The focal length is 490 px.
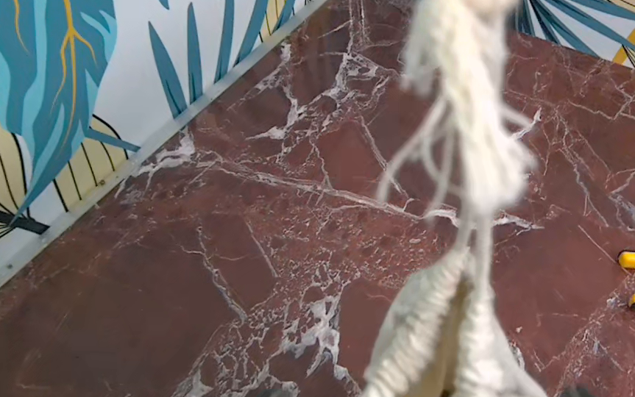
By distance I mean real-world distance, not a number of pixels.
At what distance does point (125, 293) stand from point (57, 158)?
0.152 meters

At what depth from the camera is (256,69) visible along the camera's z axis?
2.080 feet

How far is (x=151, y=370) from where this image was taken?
0.439 metres

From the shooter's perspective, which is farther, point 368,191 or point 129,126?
point 129,126

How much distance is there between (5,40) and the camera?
1.502ft

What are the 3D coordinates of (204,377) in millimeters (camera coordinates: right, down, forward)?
(-80, 125, 428)

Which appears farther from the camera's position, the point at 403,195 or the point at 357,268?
the point at 403,195

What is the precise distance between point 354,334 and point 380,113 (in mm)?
242

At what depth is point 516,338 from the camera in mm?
399

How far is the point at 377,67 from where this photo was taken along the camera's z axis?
60.9 cm

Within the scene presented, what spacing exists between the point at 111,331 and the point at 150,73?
10.10 inches

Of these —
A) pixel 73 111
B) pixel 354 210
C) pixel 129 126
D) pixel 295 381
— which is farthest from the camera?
pixel 129 126

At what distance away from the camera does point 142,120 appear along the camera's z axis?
23.60 inches

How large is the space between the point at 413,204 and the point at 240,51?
1.081ft

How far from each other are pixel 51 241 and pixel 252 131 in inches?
8.00

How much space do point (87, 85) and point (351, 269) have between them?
30.9 cm

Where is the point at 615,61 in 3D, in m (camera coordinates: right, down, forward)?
(0.420, -0.179, 0.616)

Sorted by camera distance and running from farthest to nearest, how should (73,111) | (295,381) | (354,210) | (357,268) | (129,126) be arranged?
(129,126), (73,111), (354,210), (357,268), (295,381)

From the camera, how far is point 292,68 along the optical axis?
24.75 inches

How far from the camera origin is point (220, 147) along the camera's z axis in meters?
0.567

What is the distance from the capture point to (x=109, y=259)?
1.659ft

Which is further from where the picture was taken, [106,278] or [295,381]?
[106,278]

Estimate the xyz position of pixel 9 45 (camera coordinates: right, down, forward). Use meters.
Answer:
(-0.249, -0.123, 0.463)
